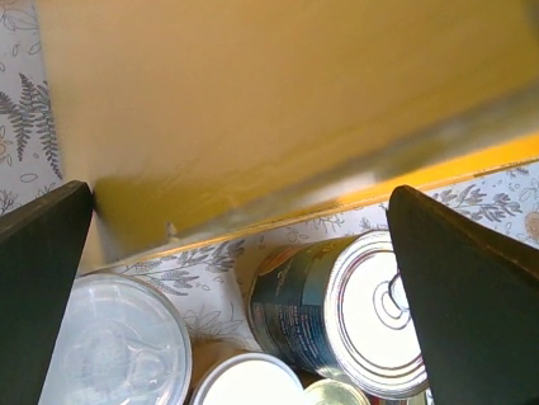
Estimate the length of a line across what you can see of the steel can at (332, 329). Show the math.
Physical size ~ 7.7 cm
Opposite edges: (310, 245), (346, 380)
Size in pixels = sqrt((346 - 310)**2 + (380 - 245)**2) = 140 px
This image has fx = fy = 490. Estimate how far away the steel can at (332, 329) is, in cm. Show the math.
Depth = focal length * physical size / size in pixels = 490 * 7.7 / 140 = 26.9 cm
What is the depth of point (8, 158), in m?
0.318
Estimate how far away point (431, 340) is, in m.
0.115
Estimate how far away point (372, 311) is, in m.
0.257
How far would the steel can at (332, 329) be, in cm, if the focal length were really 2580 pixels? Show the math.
Depth = focal length * physical size / size in pixels = 2580 * 7.7 / 140 = 141.9 cm
